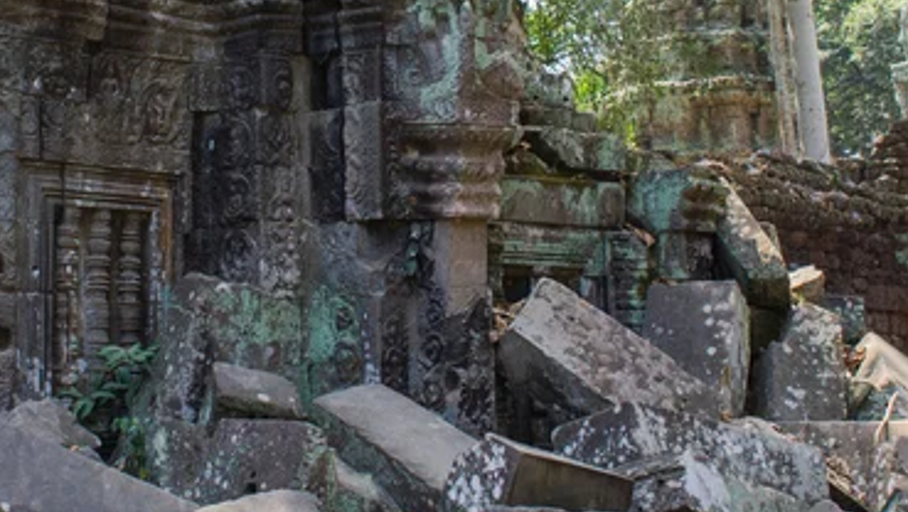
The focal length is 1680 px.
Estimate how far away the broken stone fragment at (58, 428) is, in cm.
518.0
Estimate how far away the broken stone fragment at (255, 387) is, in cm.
523.8
